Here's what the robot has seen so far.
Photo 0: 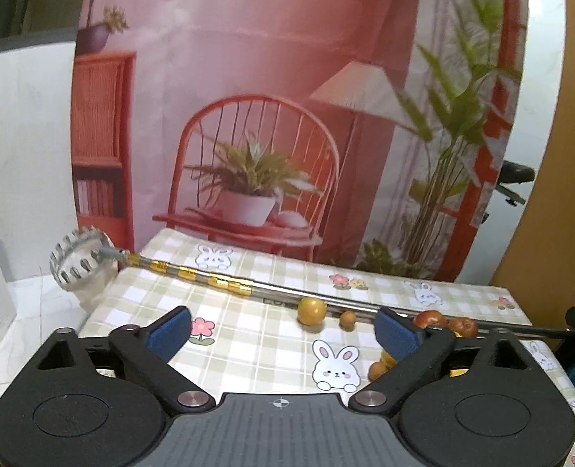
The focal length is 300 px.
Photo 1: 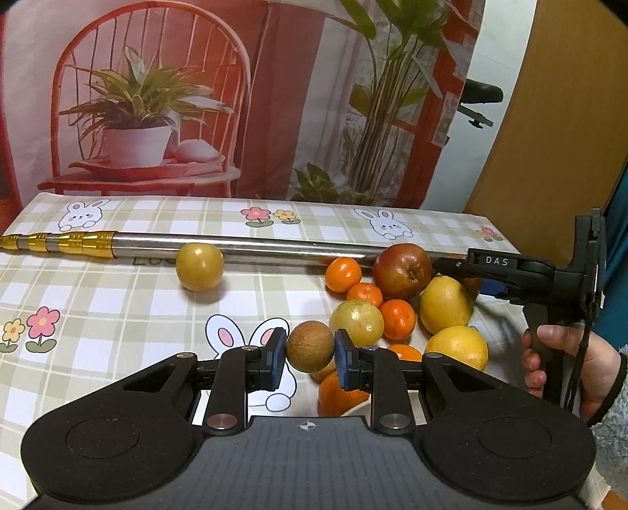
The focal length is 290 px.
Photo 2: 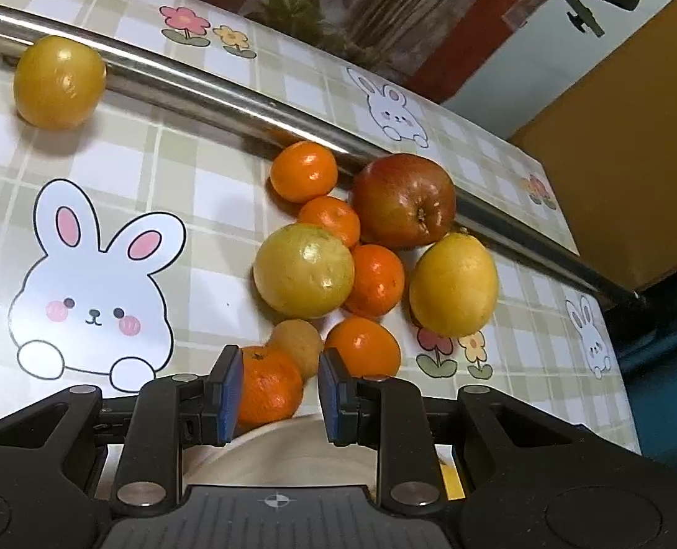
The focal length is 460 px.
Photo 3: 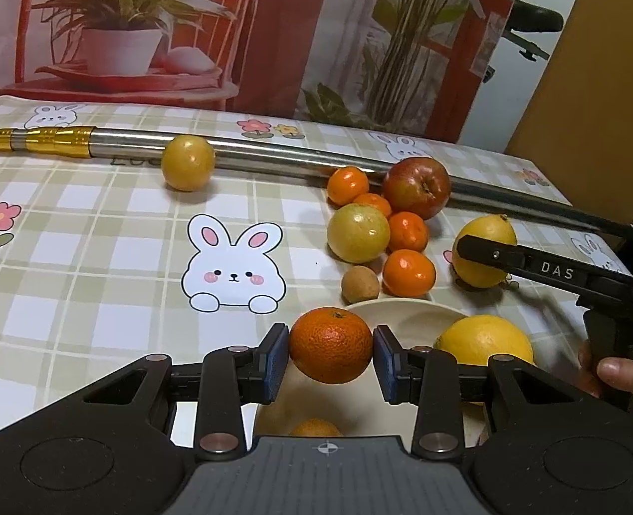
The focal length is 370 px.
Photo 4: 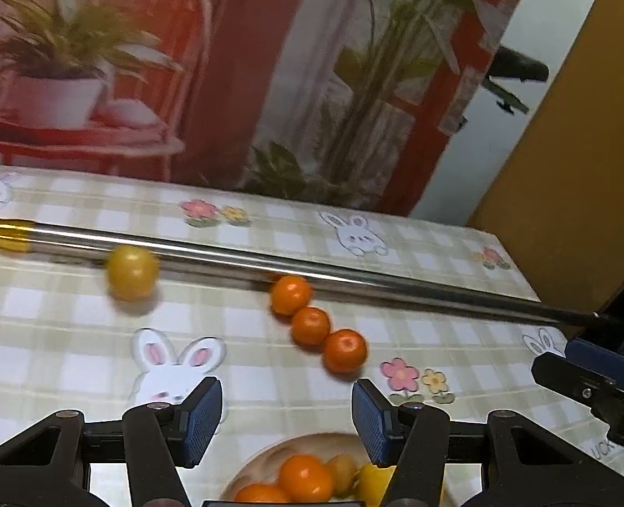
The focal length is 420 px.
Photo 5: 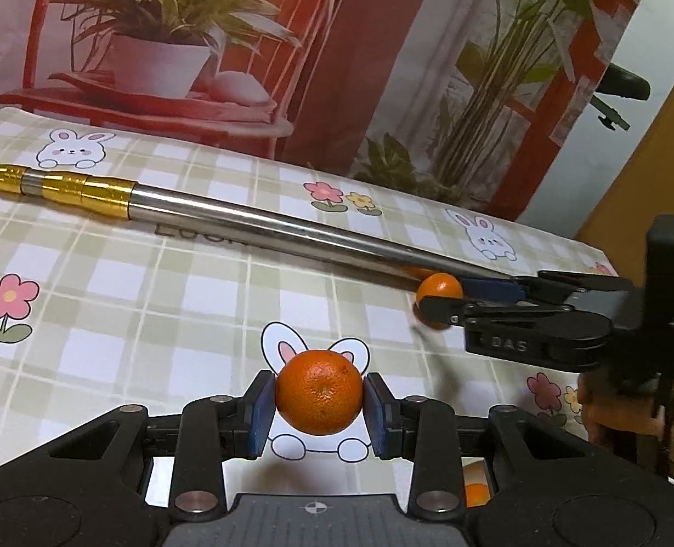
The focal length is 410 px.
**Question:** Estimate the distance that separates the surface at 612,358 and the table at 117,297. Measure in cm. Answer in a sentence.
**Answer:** It comes to 29.5 cm.

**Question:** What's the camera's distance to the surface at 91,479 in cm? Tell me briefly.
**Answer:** Around 5.8 cm.

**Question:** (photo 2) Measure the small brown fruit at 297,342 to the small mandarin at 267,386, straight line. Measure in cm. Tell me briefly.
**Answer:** ~3.1 cm

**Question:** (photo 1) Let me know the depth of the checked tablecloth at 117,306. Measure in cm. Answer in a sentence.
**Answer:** The checked tablecloth at 117,306 sits about 22.7 cm away.

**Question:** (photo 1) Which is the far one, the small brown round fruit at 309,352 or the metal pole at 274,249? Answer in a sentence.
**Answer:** It's the metal pole.

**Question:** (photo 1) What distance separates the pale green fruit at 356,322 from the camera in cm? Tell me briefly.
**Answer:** 23.2 cm, roughly.

